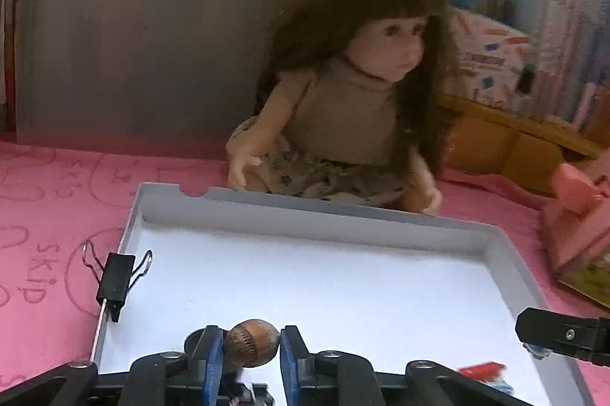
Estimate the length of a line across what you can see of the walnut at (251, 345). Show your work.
True size ≈ 1.8 cm
Edge pixels: (251, 319), (251, 366)
Apparent size = 366 - 319 = 47 px
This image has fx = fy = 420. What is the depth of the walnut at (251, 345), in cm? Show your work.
Depth = focal length × true size / apparent size = 420 × 1.8 / 47 = 16.1 cm
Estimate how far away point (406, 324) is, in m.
0.27
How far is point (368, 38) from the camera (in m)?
0.27
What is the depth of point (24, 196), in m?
0.30
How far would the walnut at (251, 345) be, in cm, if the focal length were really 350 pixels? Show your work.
Depth = focal length × true size / apparent size = 350 × 1.8 / 47 = 13.4 cm
